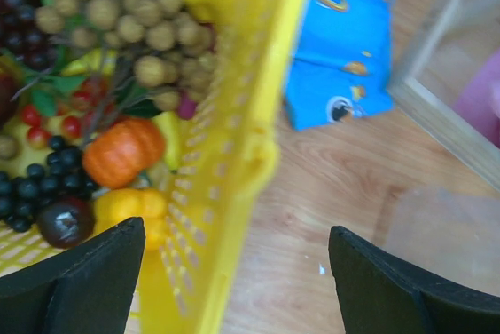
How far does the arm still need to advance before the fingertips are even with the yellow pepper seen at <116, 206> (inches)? 4.3 in
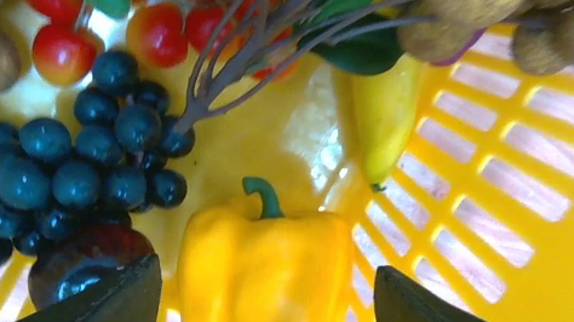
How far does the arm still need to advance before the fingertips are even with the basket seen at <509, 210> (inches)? 1.0 in
